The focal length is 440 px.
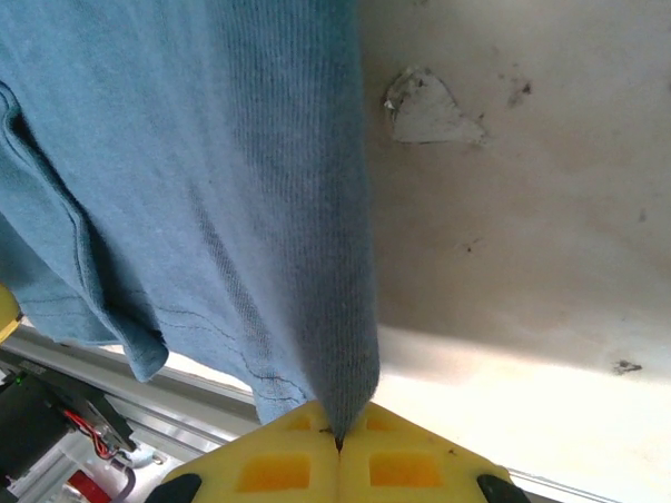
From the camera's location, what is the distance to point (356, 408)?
87 mm

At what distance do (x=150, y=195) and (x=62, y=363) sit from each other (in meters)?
0.272

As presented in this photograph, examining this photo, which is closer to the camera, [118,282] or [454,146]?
[454,146]

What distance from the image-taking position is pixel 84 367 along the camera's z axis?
0.306 meters

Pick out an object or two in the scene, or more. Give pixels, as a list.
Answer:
- blue shirt [205,178]

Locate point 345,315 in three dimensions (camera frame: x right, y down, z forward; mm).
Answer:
(2, 12, 81)

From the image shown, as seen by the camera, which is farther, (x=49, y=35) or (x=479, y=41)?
(x=49, y=35)

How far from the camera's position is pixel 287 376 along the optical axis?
13.7cm

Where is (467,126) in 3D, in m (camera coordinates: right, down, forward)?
(0.021, -0.020, 0.070)

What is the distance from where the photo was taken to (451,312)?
9.6cm

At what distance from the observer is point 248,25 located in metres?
0.065

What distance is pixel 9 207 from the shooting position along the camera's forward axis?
15.4 cm

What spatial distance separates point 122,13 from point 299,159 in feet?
0.177

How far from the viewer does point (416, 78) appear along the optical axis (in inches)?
2.76

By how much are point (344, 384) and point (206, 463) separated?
0.029 m

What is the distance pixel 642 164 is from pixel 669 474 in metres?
0.074

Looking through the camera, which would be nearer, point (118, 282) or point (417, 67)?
point (417, 67)

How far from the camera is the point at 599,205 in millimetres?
67
